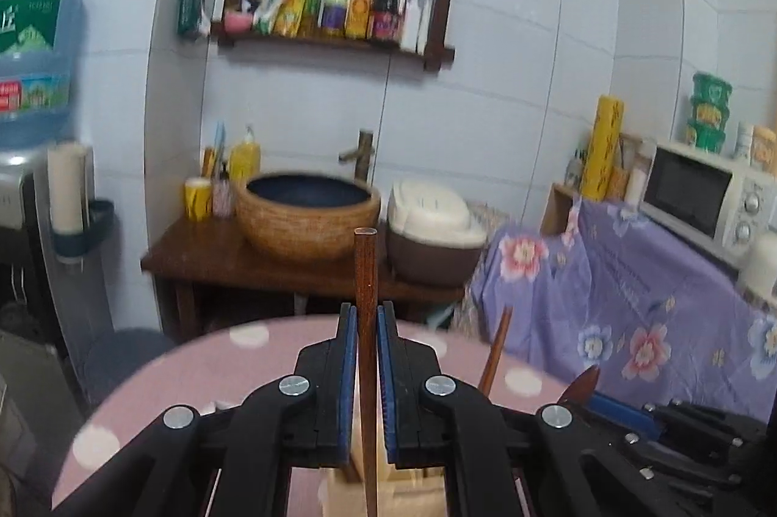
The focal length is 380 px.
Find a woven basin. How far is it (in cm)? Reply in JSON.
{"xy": [306, 218], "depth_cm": 81.5}
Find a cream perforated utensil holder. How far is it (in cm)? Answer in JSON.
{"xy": [403, 511], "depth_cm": 25.4}
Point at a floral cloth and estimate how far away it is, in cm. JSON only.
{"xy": [641, 297], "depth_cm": 79.0}
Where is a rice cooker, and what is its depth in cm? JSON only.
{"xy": [434, 236], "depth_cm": 79.5}
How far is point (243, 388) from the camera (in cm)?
48.5
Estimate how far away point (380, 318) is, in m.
0.11
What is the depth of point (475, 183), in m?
1.29
